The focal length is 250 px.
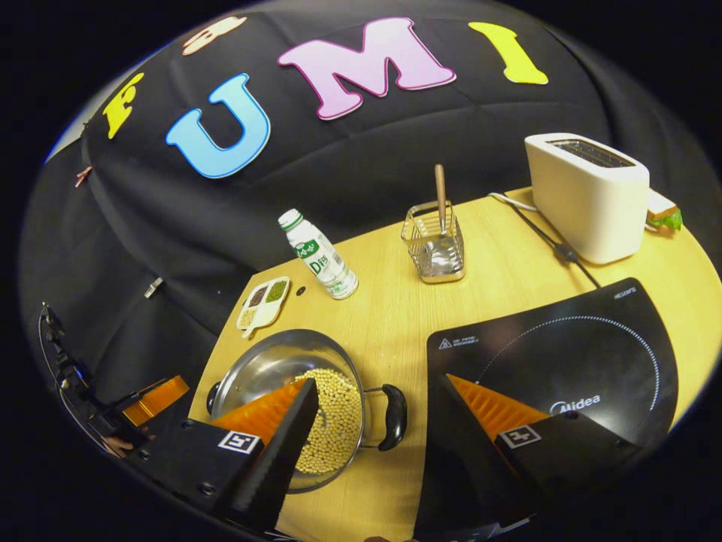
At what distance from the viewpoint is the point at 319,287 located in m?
0.54

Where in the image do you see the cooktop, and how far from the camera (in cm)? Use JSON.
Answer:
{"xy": [568, 354], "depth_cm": 14.6}

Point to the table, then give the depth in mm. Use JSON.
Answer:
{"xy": [493, 263], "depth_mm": 345}

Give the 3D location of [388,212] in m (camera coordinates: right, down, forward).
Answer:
(0.079, -0.194, 0.685)

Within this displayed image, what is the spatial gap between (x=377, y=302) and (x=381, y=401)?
0.19 m

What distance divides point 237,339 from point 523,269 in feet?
2.11

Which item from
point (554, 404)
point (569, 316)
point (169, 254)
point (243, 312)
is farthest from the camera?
point (169, 254)

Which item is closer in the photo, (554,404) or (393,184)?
(554,404)

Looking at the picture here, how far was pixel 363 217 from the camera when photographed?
27.53 inches

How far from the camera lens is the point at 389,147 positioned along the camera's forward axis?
1.823ft

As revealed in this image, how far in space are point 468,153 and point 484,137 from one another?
79mm

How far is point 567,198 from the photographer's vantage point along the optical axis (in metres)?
0.24

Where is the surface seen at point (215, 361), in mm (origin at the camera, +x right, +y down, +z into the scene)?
(-387, 264, 506)

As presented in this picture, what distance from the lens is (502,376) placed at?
17.4 centimetres

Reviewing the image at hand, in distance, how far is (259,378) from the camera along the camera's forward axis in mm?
332

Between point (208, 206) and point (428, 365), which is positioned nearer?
point (428, 365)

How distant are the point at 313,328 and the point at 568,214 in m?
0.50

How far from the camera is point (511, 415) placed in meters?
0.08

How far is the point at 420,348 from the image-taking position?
0.31 m
